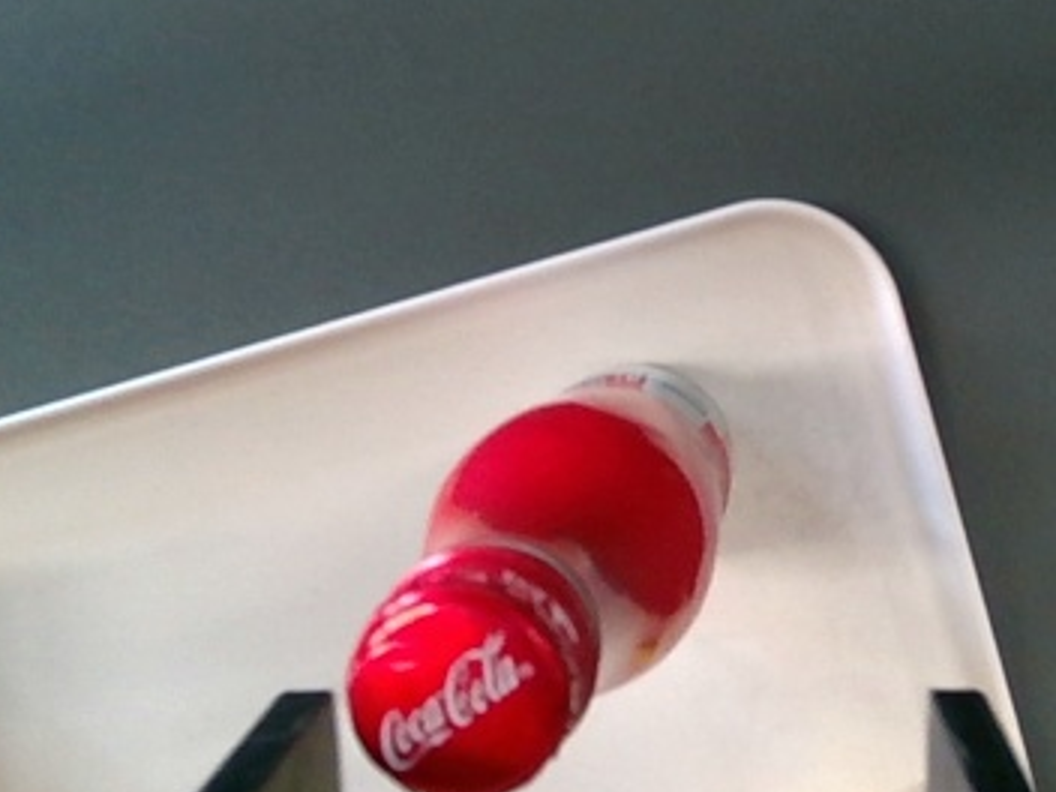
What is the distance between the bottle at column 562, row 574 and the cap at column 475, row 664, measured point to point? Around 0.02 m, point to point.
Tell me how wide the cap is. roughly 0.03 m
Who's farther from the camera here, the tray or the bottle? the tray
